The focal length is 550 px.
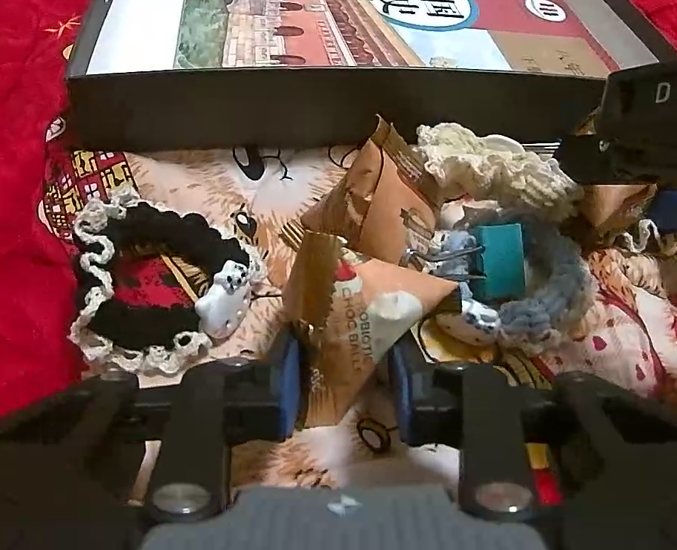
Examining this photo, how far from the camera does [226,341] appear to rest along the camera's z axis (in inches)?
6.95

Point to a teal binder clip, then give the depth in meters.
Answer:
(499, 252), 0.189 meters

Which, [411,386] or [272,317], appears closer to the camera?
[411,386]

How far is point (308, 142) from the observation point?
233mm

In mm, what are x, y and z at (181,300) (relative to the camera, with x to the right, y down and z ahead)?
(-54, 9, 184)

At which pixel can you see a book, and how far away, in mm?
(352, 15), 295 mm

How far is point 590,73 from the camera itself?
0.290m

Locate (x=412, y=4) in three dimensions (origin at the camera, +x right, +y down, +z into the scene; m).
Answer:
(0.046, -0.165, 0.310)

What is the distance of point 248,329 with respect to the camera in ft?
0.590

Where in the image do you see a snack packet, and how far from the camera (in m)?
(352, 320), 0.133 m

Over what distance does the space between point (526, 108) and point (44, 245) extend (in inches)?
8.28

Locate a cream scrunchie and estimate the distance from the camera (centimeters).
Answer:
[499, 162], 19.1 centimeters

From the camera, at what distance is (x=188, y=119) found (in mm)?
212

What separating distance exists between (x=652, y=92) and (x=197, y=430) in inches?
5.28

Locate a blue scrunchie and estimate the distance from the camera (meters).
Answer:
(550, 280), 0.188 meters

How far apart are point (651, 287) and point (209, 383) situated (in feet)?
0.631

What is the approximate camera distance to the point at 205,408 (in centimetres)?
8.6

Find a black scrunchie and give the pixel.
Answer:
(150, 296)

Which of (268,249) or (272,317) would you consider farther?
(268,249)

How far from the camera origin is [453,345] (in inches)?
7.23

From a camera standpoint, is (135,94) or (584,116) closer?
(135,94)

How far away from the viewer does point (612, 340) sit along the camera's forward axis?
18.8cm

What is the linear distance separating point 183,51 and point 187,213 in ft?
0.371
